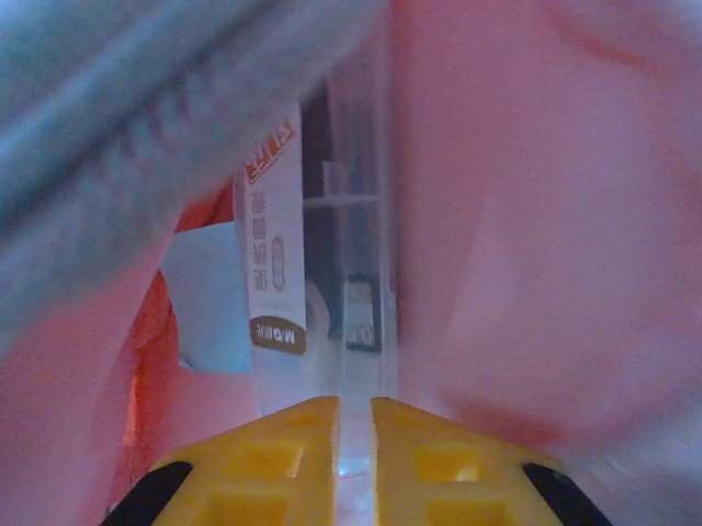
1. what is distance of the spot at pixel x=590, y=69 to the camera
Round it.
About 9 centimetres.
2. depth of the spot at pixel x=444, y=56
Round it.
About 11 centimetres.
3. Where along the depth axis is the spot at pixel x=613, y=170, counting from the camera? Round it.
About 9 centimetres.
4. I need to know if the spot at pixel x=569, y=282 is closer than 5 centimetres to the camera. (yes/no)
No.
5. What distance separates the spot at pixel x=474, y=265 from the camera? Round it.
About 11 centimetres.
